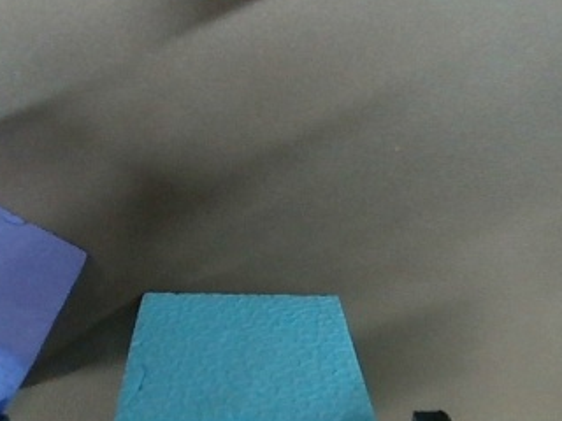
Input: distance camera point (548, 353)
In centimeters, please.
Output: 21.5
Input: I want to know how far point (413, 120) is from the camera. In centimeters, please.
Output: 18.5
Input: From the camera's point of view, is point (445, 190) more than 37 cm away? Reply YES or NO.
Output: NO
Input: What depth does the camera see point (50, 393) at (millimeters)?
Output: 212
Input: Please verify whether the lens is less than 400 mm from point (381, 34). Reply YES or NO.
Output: YES
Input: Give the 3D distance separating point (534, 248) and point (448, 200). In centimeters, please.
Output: 3.1
